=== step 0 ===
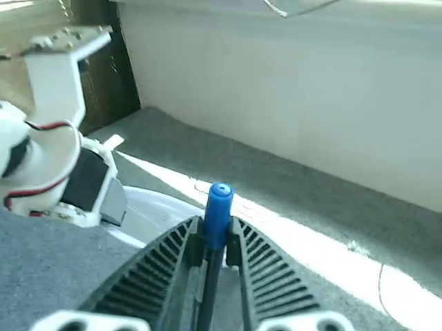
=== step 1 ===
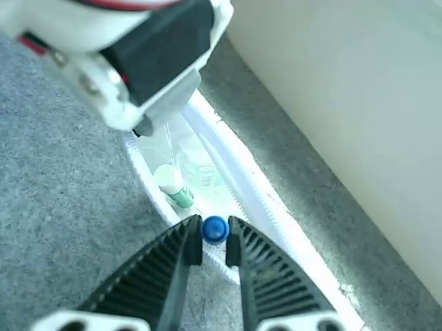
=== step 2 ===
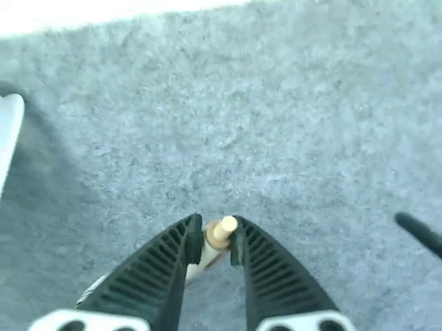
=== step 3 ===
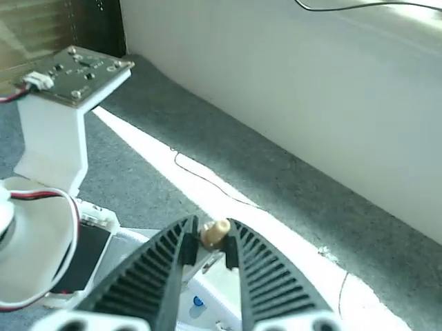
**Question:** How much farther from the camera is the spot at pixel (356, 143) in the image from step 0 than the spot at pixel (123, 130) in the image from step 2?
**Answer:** 295mm.

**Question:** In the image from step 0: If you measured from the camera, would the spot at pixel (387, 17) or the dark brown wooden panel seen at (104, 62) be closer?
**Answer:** The spot at pixel (387, 17).

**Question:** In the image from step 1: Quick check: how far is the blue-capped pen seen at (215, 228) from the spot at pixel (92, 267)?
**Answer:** 183mm.

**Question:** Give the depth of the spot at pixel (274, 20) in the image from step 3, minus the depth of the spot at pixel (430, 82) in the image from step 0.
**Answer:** 60mm.

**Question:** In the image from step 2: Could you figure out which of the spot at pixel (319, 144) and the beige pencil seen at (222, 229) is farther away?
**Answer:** The spot at pixel (319, 144).

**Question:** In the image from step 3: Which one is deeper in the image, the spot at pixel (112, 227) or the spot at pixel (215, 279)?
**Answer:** The spot at pixel (215, 279).

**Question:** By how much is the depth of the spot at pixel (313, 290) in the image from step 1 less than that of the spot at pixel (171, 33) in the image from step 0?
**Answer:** 516mm.

